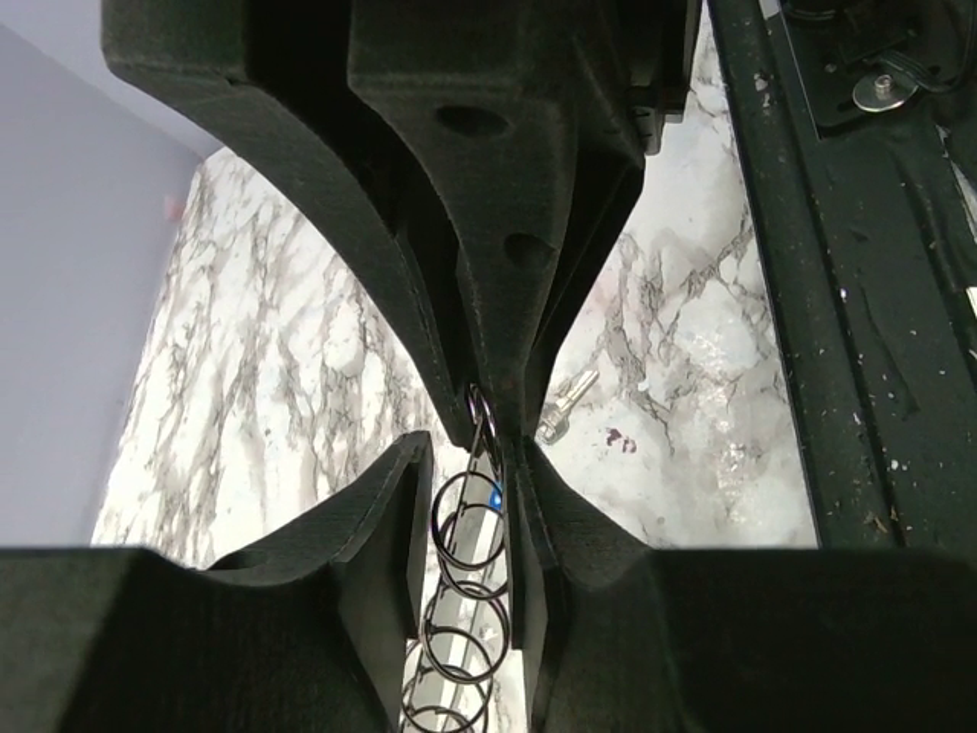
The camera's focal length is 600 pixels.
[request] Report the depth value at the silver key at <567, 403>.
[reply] 0.364 meters.
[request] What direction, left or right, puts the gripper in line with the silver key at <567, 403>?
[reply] Looks like right.
